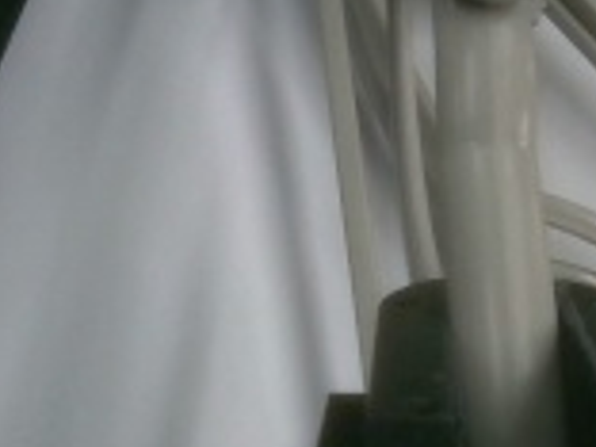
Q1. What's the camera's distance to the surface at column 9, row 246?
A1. 19.6 cm

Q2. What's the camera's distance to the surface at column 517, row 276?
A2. 9.1 cm

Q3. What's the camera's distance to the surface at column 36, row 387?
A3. 18.0 cm

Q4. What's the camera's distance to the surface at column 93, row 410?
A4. 18.1 cm

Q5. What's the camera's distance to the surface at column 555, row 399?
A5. 8.7 cm

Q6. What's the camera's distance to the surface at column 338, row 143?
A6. 23.1 cm

